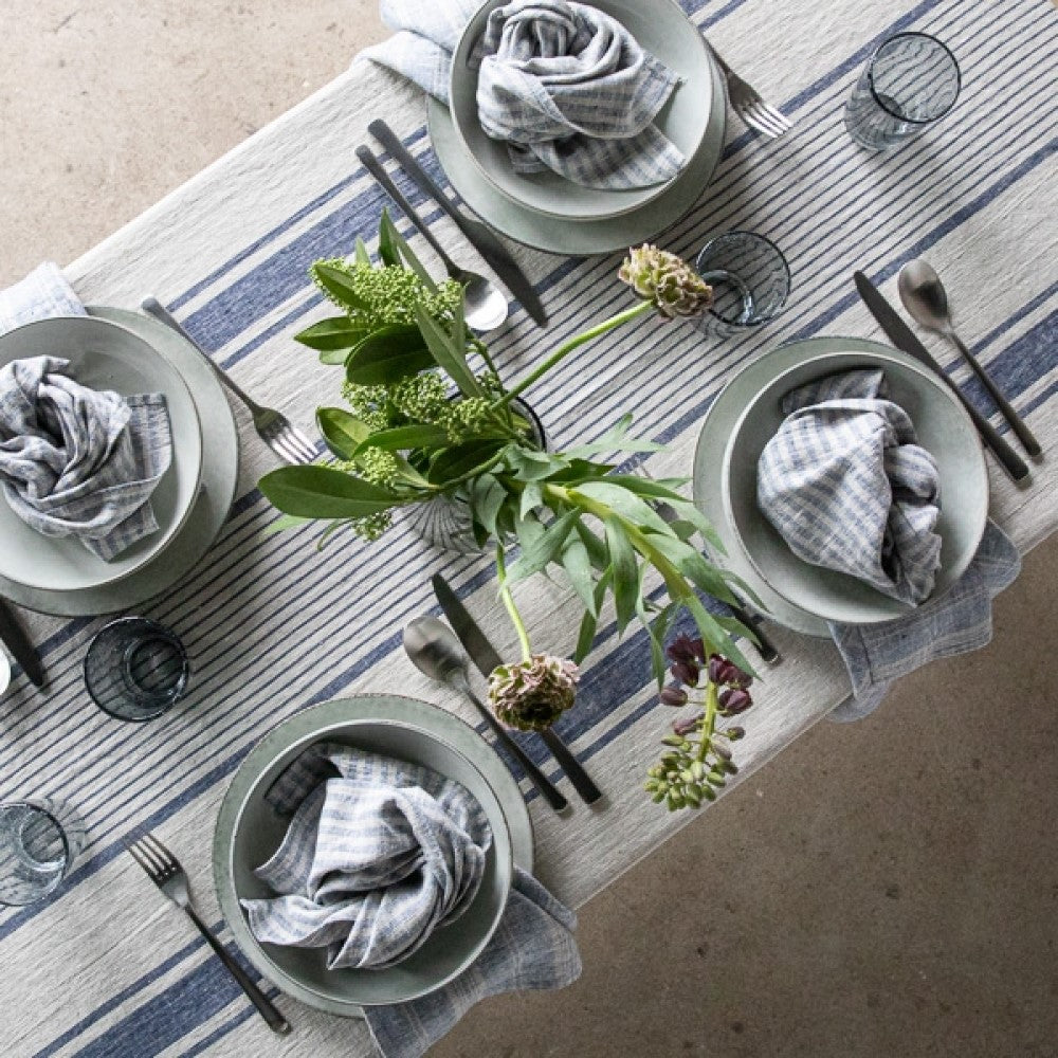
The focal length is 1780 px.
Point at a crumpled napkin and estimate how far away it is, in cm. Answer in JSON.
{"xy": [368, 857], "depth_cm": 134.7}
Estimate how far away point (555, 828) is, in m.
1.490
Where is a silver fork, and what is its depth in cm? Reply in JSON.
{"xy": [180, 897], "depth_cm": 147.6}
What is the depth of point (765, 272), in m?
1.539
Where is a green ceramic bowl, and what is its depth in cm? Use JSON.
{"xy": [268, 830], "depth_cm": 142.3}
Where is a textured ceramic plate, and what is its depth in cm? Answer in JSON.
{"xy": [346, 730], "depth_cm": 140.2}
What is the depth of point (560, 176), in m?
1.487
